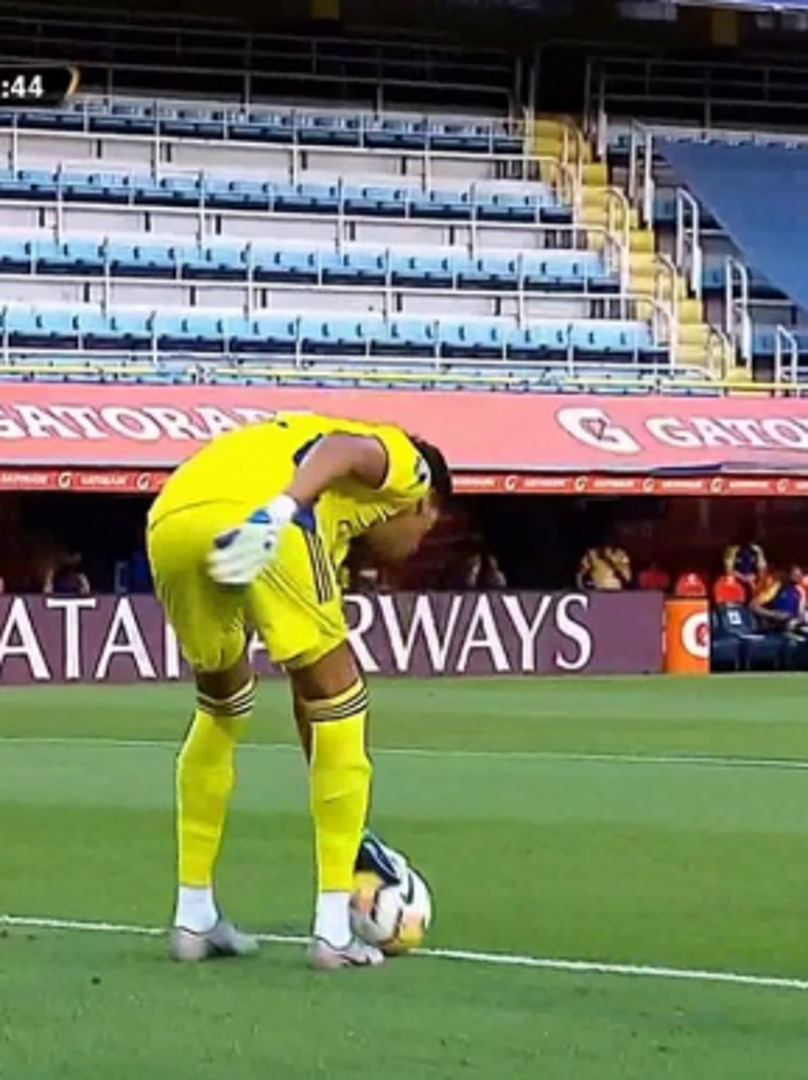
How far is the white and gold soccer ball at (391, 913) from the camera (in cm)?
900.0
